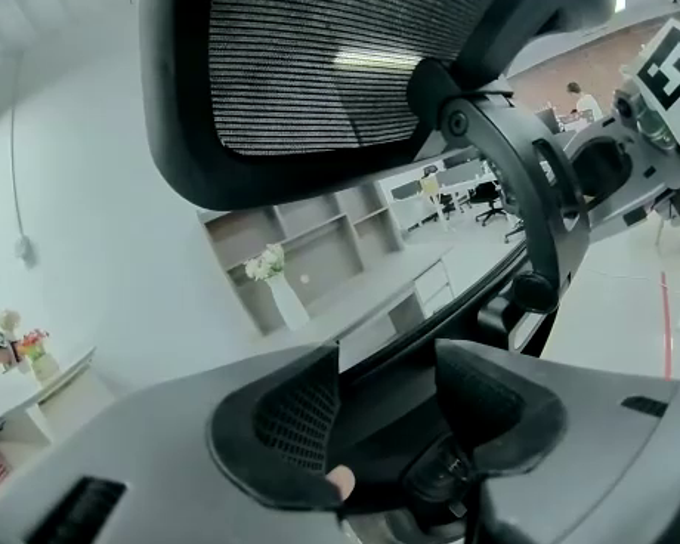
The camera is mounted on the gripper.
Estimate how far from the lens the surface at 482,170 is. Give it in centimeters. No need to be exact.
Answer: Somewhere near 232 cm.
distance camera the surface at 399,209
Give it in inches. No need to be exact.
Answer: Somewhere near 178 in.
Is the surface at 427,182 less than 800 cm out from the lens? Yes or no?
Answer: yes
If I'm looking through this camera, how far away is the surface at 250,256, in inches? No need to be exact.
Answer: About 39 in.
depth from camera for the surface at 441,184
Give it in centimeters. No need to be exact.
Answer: I'd say 309 cm.
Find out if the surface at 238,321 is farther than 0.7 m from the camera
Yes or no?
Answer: yes
